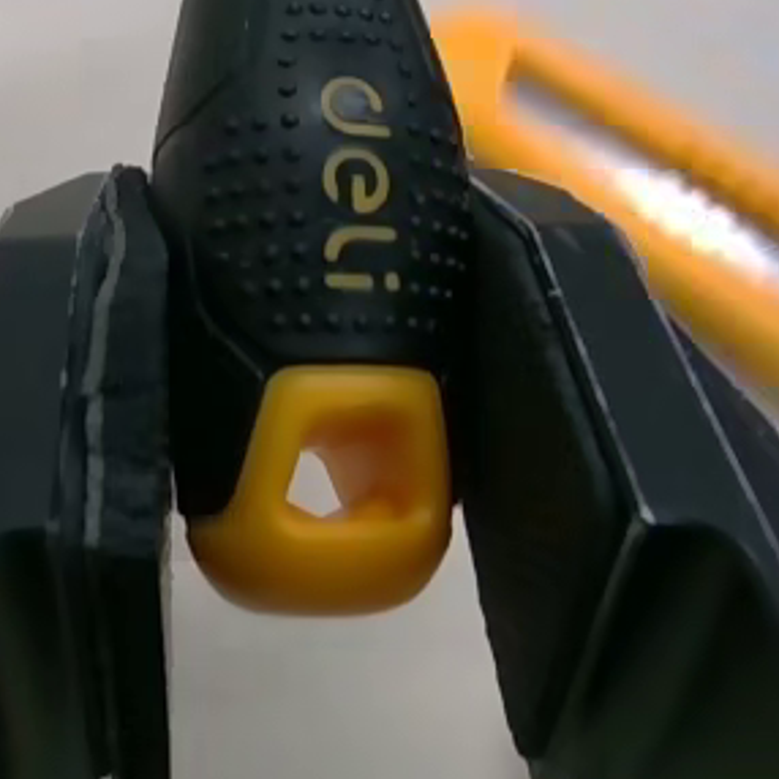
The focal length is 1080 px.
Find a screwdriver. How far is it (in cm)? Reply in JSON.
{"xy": [314, 202], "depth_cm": 7.6}
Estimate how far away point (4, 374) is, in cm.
6.3
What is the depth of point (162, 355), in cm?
6.7
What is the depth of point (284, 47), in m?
0.082
